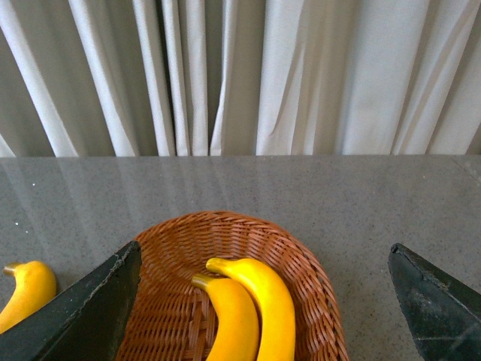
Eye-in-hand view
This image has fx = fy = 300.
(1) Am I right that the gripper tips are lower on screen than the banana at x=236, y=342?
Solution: No
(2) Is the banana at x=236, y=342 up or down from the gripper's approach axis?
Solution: down
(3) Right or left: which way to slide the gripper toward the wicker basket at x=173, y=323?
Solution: left
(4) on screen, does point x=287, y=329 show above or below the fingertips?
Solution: Below
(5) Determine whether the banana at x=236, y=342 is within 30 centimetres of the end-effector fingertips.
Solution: Yes
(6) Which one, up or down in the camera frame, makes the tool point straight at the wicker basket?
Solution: down
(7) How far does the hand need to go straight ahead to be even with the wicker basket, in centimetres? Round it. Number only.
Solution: 12
